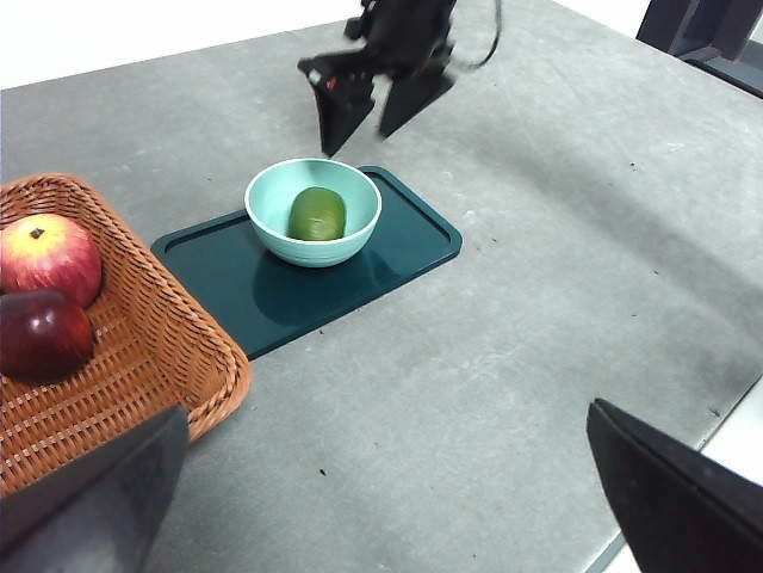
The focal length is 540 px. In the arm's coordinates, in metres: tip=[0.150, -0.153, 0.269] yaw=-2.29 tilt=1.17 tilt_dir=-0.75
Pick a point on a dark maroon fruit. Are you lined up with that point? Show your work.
Dark maroon fruit: at (42, 336)
Where the gripper would land if it went straight down: below the image
Gap right in the image ≈ -0.216 m
Gap up in the image ≈ 0.166 m
Image right, in the arm's axes = (cos(yaw), sin(yaw)) = (cos(-2.29), sin(-2.29)) = (-0.659, -0.752)
Image up, in the arm's axes = (-sin(yaw), cos(yaw)) = (0.752, -0.659)
Move = gap right · image right + gap up · image up = -0.216 · (-0.659, -0.752) + 0.166 · (0.752, -0.659) = (0.267, 0.053) m
Goal = tip + move = (0.150, -0.153) + (0.267, 0.053) = (0.417, -0.100) m
Distance to move = √(0.267² + 0.053²) = 0.272 m
Lined up (within 0.02 m)? 0.272 ≥ 0.02, so no
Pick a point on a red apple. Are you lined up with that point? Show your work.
Red apple: at (48, 256)
Where the gripper would land if it went straight down: below the image
Gap right in the image ≈ -0.233 m
Gap up in the image ≈ 0.227 m
Image right, in the arm's axes = (cos(yaw), sin(yaw)) = (cos(-2.29), sin(-2.29)) = (-0.659, -0.752)
Image up, in the arm's axes = (-sin(yaw), cos(yaw)) = (0.752, -0.659)
Move = gap right · image right + gap up · image up = -0.233 · (-0.659, -0.752) + 0.227 · (0.752, -0.659) = (0.324, 0.026) m
Goal = tip + move = (0.150, -0.153) + (0.324, 0.026) = (0.474, -0.127) m
Distance to move = √(0.324² + 0.026²) = 0.325 m
Lined up (within 0.02 m)? 0.325 ≥ 0.02, so no
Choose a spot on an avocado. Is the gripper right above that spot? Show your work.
Avocado: at (317, 214)
Where the gripper would land if it went straight down: below the image
Gap right in the image ≈ -0.053 m
Gap up in the image ≈ 0.330 m
Image right, in the arm's axes = (cos(yaw), sin(yaw)) = (cos(-2.29), sin(-2.29)) = (-0.659, -0.752)
Image up, in the arm's axes = (-sin(yaw), cos(yaw)) = (0.752, -0.659)
Move = gap right · image right + gap up · image up = -0.053 · (-0.659, -0.752) + 0.330 · (0.752, -0.659) = (0.283, -0.178) m
Goal = tip + move = (0.150, -0.153) + (0.283, -0.178) = (0.433, -0.331) m
Distance to move = √(0.283² + (-0.178)²) = 0.334 m
Lined up (within 0.02 m)? 0.334 ≥ 0.02, so no
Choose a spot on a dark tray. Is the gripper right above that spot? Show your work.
Dark tray: at (394, 266)
Where the gripper would land if it went straight down: below the image
Gap right in the image ≈ 0.019 m
Gap up in the image ≈ 0.315 m
Image right, in the arm's axes = (cos(yaw), sin(yaw)) = (cos(-2.29), sin(-2.29)) = (-0.659, -0.752)
Image up, in the arm's axes = (-sin(yaw), cos(yaw)) = (0.752, -0.659)
Move = gap right · image right + gap up · image up = 0.019 · (-0.659, -0.752) + 0.315 · (0.752, -0.659) = (0.224, -0.222) m
Goal = tip + move = (0.150, -0.153) + (0.224, -0.222) = (0.374, -0.375) m
Distance to move = √(0.224² + (-0.222)²) = 0.315 m
Lined up (within 0.02 m)? 0.315 ≥ 0.02, so no
